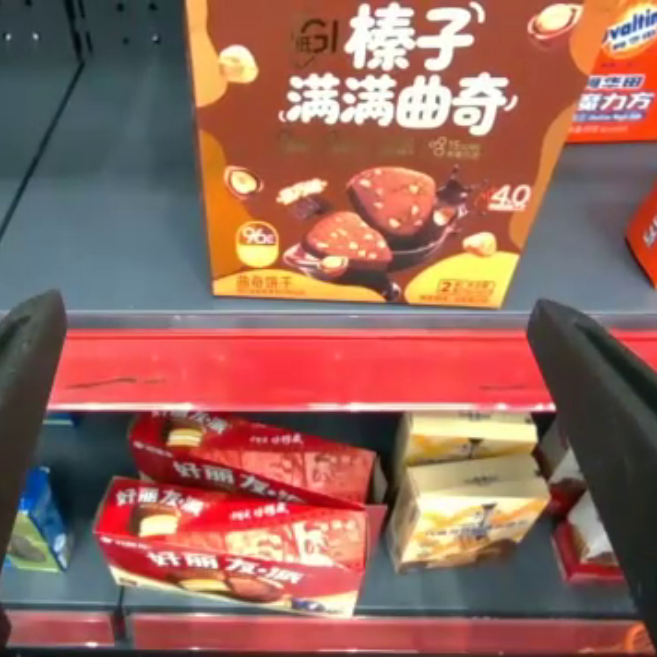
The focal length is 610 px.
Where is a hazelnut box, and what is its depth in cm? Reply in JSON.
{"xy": [386, 107], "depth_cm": 20.8}
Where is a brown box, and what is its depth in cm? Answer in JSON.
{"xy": [469, 508], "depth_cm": 52.9}
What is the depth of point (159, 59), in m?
0.475
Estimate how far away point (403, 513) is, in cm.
56.4
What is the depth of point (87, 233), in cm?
33.2
